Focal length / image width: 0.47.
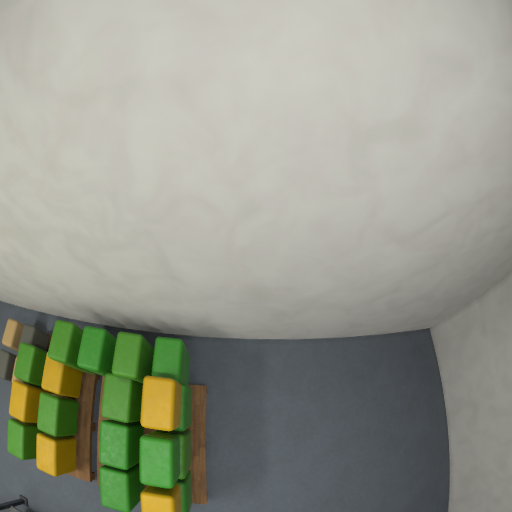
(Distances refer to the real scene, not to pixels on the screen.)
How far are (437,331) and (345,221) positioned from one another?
3560 millimetres

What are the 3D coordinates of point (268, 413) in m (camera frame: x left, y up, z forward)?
(-0.146, -1.834, 2.399)

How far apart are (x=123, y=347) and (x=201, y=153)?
1809 mm

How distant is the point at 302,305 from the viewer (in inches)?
81.98

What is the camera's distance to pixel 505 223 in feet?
3.80

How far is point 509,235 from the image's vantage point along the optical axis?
4.185 feet

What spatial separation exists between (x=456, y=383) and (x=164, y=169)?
4.49 m

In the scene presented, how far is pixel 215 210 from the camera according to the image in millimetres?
1132

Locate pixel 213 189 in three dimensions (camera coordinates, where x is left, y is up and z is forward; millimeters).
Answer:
(187, 293, 1026)

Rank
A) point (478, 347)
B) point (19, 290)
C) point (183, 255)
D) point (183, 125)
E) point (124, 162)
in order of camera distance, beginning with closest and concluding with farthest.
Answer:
point (183, 125)
point (124, 162)
point (183, 255)
point (19, 290)
point (478, 347)

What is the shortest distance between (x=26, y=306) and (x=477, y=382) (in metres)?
6.69

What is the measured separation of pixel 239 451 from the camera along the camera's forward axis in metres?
2.08

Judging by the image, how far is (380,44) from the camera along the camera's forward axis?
1.617 feet

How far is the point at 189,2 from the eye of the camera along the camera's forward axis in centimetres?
40.1

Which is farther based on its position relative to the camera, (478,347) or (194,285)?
(478,347)

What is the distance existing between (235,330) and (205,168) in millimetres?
2072

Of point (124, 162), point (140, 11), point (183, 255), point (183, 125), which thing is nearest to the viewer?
point (140, 11)

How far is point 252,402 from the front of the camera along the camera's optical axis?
2.46 m

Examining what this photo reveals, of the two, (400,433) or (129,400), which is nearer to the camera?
(129,400)

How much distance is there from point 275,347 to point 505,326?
126.70 inches

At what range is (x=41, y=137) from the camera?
2.205 ft

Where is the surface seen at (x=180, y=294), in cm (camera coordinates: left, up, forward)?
(60.7, -31.0, 186.2)

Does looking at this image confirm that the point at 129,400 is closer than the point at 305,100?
No
